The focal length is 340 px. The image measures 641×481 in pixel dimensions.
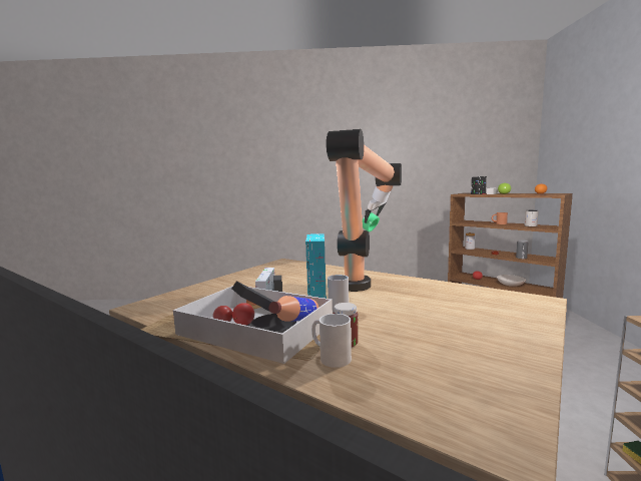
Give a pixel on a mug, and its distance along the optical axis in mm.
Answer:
[338, 289], 1102 mm

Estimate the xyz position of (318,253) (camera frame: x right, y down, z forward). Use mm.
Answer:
(-5, 41, 1132)

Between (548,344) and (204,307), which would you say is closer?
(548,344)

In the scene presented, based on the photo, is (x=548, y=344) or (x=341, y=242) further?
(x=341, y=242)

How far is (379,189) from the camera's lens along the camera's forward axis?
161.9cm

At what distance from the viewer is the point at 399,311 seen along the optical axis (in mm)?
1123

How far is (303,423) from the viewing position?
0.726 ft

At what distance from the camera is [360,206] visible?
1.27 metres

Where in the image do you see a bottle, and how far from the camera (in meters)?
(292, 308), 0.900 meters

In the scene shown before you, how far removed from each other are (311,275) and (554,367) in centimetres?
68.9

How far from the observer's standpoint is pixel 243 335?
867 mm

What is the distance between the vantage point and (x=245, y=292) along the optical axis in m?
0.93

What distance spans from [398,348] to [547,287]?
2.06m

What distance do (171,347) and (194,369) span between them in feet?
0.18

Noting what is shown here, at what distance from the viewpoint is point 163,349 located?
12.91 inches

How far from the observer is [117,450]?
420mm

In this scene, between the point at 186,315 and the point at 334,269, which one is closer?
the point at 186,315

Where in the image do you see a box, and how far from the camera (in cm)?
[251,296], 94.6 cm

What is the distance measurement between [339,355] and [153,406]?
1.669 feet

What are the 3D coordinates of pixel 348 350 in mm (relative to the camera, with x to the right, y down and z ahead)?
(64, 257, 804)
